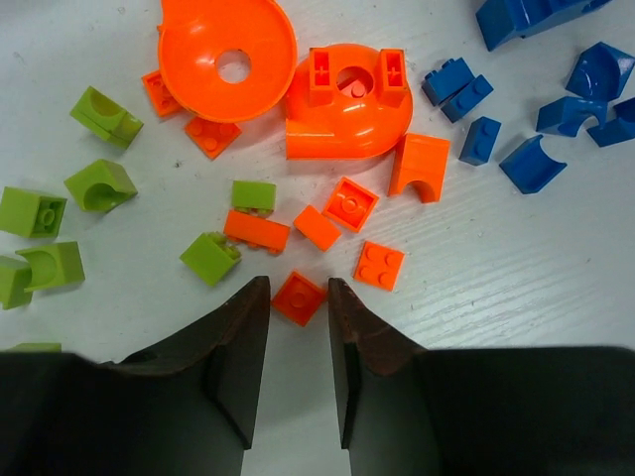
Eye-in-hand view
Question: Does moving the green brick @ x=210, y=258 a short way to the right in the image take it farther from the orange square @ x=379, y=265?
Answer: No

Question: If the picture were rotated 270 degrees clockwise, would the green brick @ x=210, y=258 appear below or above the orange square @ x=379, y=265?
Answer: Below

